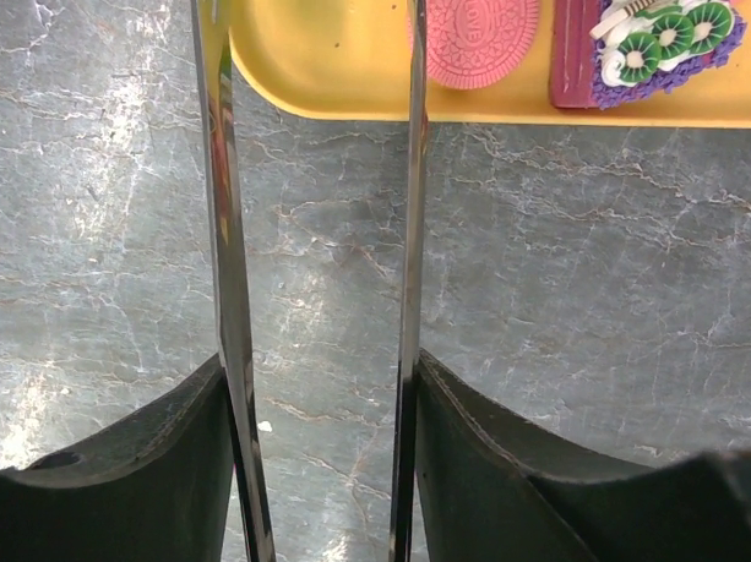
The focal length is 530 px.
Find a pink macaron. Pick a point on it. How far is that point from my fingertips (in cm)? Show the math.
Where the fingertips would meet: pixel (322, 357), depth ≈ 14.9 cm
Pink macaron: pixel (480, 37), depth ≈ 17.8 cm
Forward = object depth − fingertip depth = 17.8 − 14.9 = 2.9 cm
Right of the fingertips ≈ 5.3 cm
Down from the fingertips ≈ -10.5 cm
Straight-line distance = √(forward² + right² + down²) = √(2.9² + 5.3² + (-10.5)²) = 12.1 cm
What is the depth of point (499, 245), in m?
0.221
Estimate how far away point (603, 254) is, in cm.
22.3
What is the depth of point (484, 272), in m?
0.226
